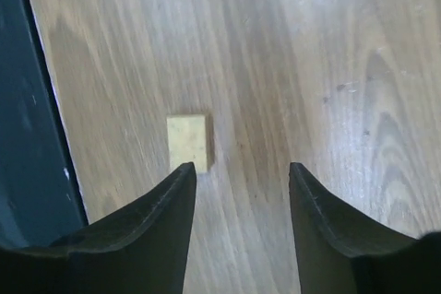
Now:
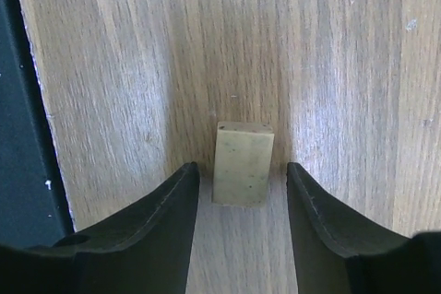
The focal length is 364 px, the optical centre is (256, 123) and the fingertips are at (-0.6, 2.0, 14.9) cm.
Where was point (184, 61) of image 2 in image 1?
[145, 76]
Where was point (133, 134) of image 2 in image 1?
[117, 130]
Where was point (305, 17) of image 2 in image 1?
[219, 34]
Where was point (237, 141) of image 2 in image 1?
[179, 123]
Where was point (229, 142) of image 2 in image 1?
[174, 125]
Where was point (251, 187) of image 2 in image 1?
[195, 156]
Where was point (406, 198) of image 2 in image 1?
[325, 162]
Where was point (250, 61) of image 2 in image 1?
[187, 70]
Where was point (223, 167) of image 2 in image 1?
[173, 143]
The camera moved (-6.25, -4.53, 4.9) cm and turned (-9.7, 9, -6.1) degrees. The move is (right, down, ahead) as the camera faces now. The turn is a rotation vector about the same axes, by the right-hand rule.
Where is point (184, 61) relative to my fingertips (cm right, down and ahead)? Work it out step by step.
Same point in image 1: (145, 76)
Lens distortion: small
Without the rotation = (145, 76) rotated by (9.7, -9, 6.1) degrees = (82, -10)
Shift in x = 82 − 184 = -102 px
Pixels from centre = 82 − 256 = -174 px
Depth = (focal length × move right − pixels from centre × move ahead) / shift = (364 × (-6.25) − (-174) × 4.9) / (-102) = (-2275 − (-852.6)) / (-102) = -1422.4 / (-102) = 13.9 cm
Right of the camera = (x − centre x) × depth / focal length = (184 − 256) × 13.9 / 364 = -2.7 cm
Down from the camera = (y − centre y) × depth / focal length = (61 − 123) × 13.9 / 364 = -2.4 cm
From the fingertips = (right, down, depth) − fingertips = (-2.7, -2.4, 13.9) − (-0.6, 2.0, 14.9) = (-2.1, -4.4, -1.0) cm
Would the fingertips close on that exact spot? no
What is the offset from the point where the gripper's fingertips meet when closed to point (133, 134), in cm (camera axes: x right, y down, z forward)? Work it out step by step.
Same point in image 1: (117, 130)
Lens distortion: small
Without the rotation = (117, 130) rotated by (9.7, -9, 6.1) degrees = (47, 46)
Shift in y = 46 − 134 = -88 px
Pixels from centre = 46 − 123 = -77 px
Depth = (focal length × move down − pixels from centre × move ahead) / shift = (364 × (-4.53) − (-77) × 4.9) / (-88) = (-1648.92 − (-377.3)) / (-88) = -1271.62 / (-88) = 14.5 cm
Right of the camera = (x − centre x) × depth / focal length = (133 − 256) × 14.5 / 364 = -4.9 cm
Down from the camera = (y − centre y) × depth / focal length = (134 − 123) × 14.5 / 364 = 0.4 cm
From the fingertips = (right, down, depth) − fingertips = (-4.9, 0.4, 14.5) − (-0.6, 2.0, 14.9) = (-4.3, -1.6, -0.4) cm
Would the fingertips close on that exact spot? maybe
